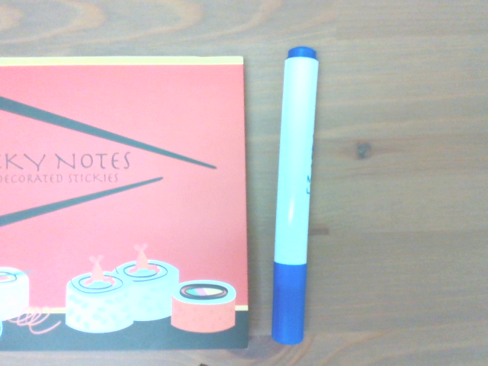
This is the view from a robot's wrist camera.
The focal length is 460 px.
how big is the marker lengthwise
I make the marker about 13.0 cm.
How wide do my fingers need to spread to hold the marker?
About 1.5 cm.
